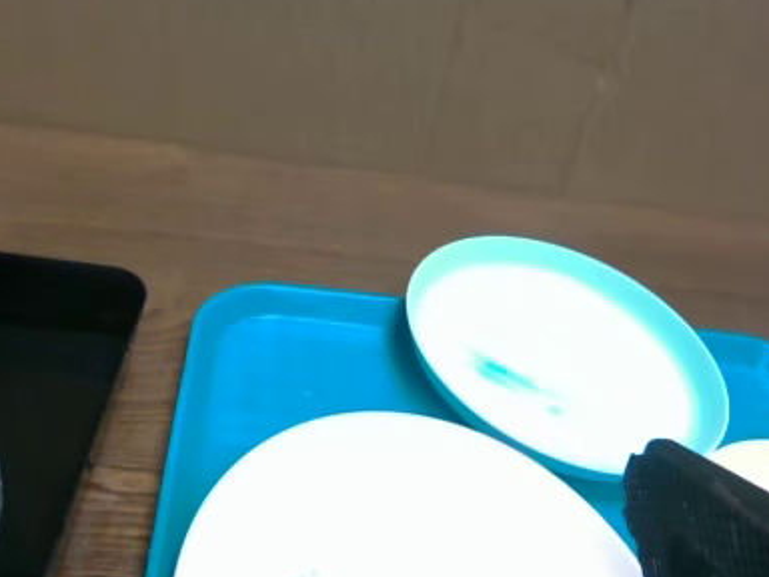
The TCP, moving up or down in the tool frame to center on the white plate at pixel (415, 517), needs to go 6.5 in down.
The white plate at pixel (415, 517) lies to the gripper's right.
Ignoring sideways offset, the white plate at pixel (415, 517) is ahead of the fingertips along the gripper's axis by 5.3 in.
